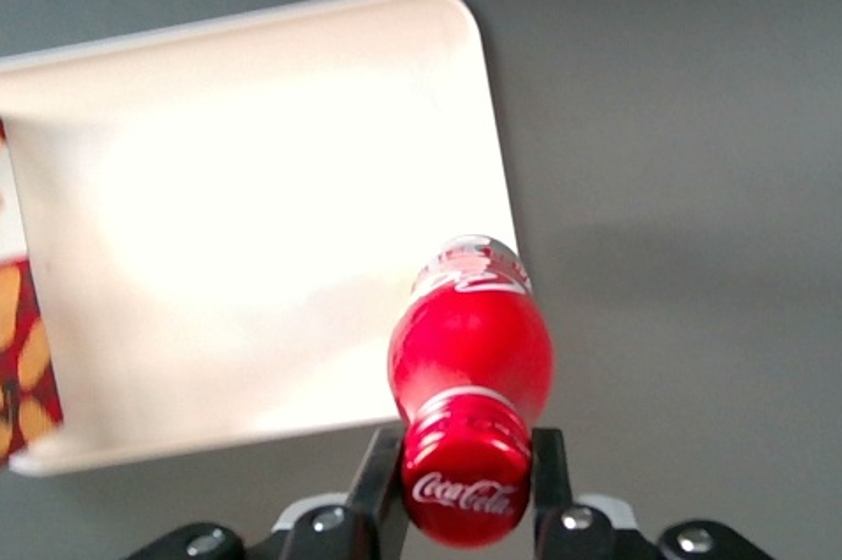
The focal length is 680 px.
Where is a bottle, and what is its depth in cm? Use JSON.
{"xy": [469, 346], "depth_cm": 16.6}
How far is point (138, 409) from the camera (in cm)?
46.0
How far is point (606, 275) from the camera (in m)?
0.445
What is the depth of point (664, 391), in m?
0.459
